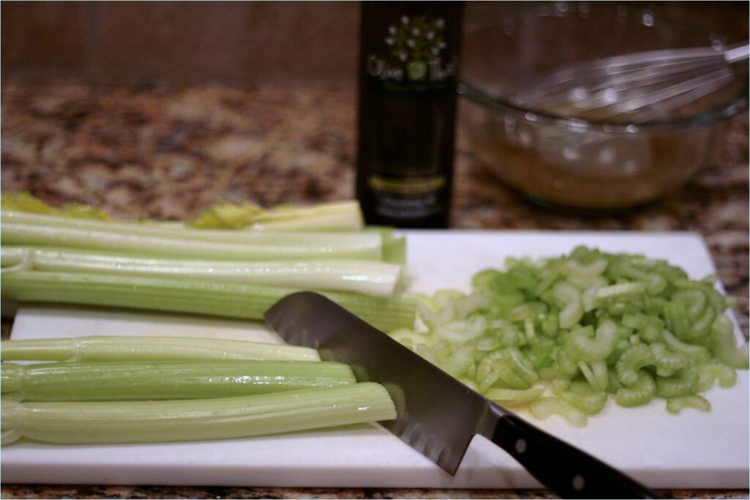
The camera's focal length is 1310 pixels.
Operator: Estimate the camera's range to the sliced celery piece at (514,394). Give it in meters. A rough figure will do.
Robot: approximately 0.86 meters
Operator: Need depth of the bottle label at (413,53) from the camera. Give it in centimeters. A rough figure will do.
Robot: approximately 99 centimeters
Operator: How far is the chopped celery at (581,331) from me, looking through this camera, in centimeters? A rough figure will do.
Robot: approximately 89 centimeters
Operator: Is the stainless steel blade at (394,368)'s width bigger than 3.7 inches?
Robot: no
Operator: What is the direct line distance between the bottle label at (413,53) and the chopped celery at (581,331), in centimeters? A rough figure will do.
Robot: approximately 26 centimeters
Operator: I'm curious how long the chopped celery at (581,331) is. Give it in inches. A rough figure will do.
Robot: approximately 9 inches
